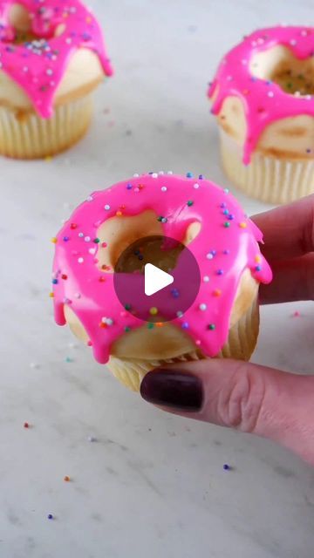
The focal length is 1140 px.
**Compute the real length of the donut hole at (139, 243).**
roughly 32 mm

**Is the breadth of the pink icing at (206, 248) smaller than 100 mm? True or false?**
true

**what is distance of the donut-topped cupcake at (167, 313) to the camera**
roughly 349 mm

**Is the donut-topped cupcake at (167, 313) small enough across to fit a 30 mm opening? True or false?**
false

